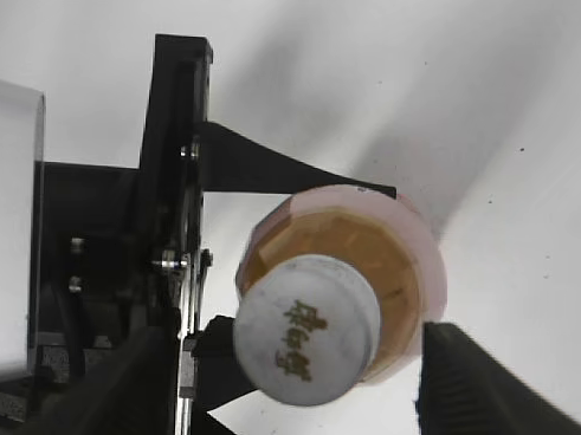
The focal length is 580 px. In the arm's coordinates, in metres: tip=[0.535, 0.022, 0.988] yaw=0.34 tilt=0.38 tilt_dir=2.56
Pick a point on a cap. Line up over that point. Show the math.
Cap: at (308, 329)
Where the gripper would land: (296, 366)
Offset right in the picture ≈ 0.003 m
Offset up in the picture ≈ 0.008 m
Picture right, in the arm's axes = (cos(yaw), sin(yaw)) = (cos(0.34), sin(0.34)) = (0.943, 0.333)
Picture up, in the arm's axes = (-sin(yaw), cos(yaw)) = (-0.333, 0.943)
Move = offset right × picture right + offset up × picture up = 0.003 × (0.943, 0.333) + 0.008 × (-0.333, 0.943) = (0.000, 0.009) m
New position = tip + move = (0.535, 0.022) + (0.000, 0.009) = (0.535, 0.031) m
Distance to move = √(0.000² + 0.009²) = 0.009 m
Already lined up (within 0.02 m)? 0.009 < 0.02, so yes
